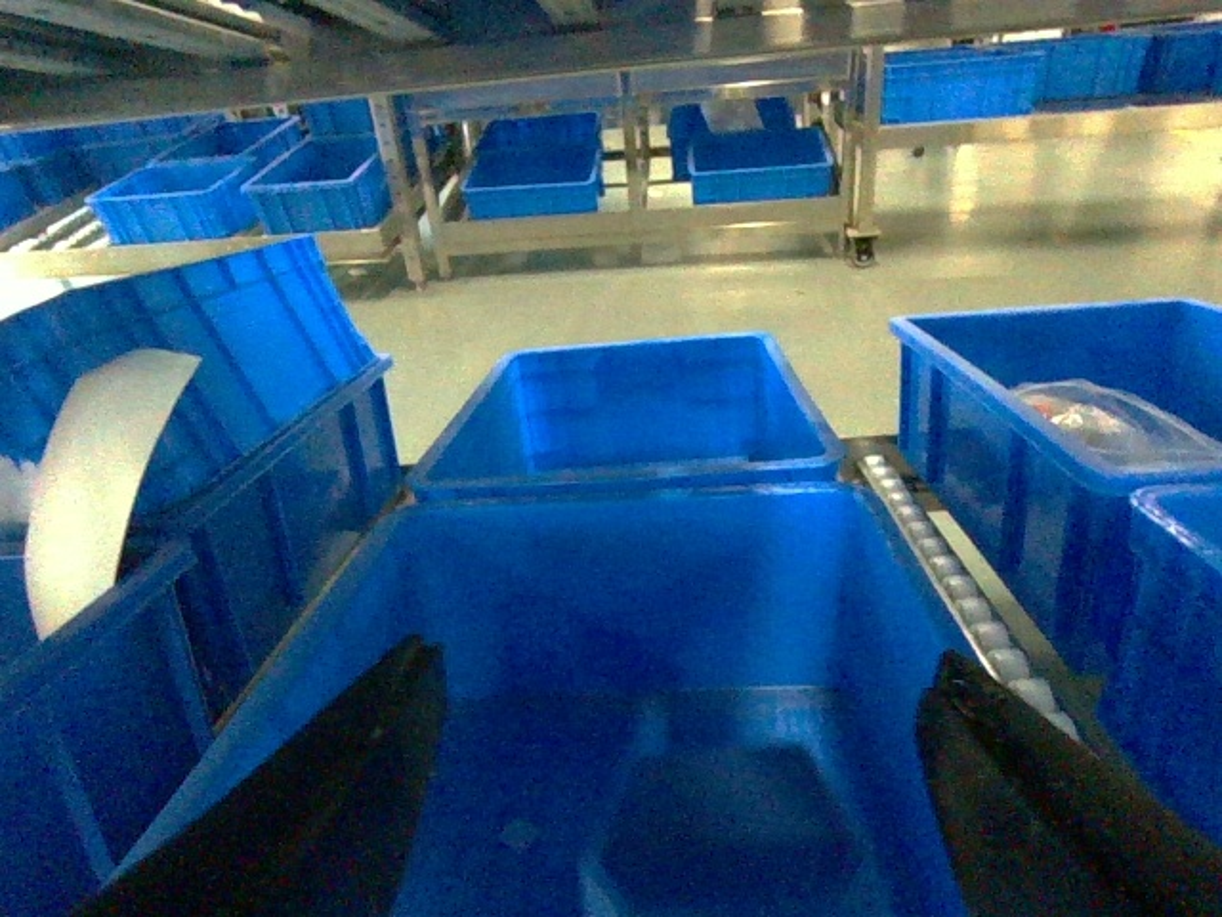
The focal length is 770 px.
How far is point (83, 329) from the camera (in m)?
0.539
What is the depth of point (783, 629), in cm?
54.1
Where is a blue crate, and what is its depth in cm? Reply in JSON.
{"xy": [690, 411], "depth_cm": 95.0}
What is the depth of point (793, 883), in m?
0.420
